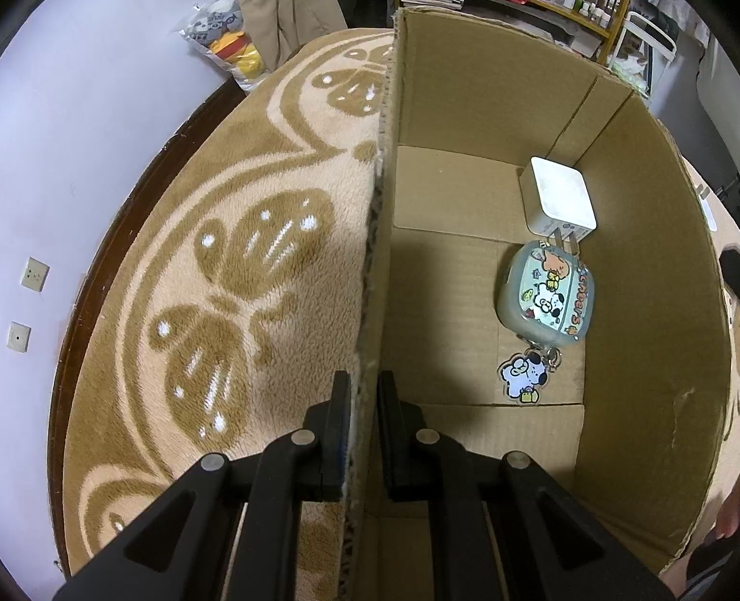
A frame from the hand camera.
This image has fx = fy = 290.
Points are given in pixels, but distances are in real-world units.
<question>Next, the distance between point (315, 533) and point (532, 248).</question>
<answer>20.9 cm</answer>
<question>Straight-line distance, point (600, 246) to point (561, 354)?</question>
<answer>7.4 cm</answer>
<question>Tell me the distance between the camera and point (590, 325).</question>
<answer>15.0 cm</answer>
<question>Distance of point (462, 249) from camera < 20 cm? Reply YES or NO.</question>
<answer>YES</answer>
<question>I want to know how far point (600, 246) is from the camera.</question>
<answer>14.3 cm</answer>
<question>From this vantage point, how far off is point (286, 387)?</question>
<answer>16.2 cm</answer>
